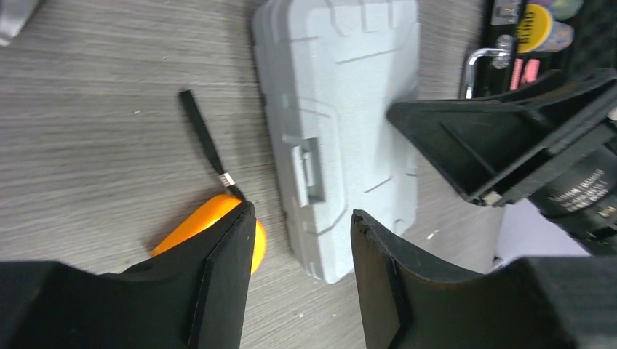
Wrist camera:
What lateral correction lines the TCP up with the black strap at column 189, row 105?
A: 6.3 cm to the left
B: 6.3 cm to the right
A

How much approach distance remains between the fingertips and the black strap at column 189, row 105?
A: 10.0 cm
B: 2.2 cm
C: 6.1 cm
D: 3.7 cm
C

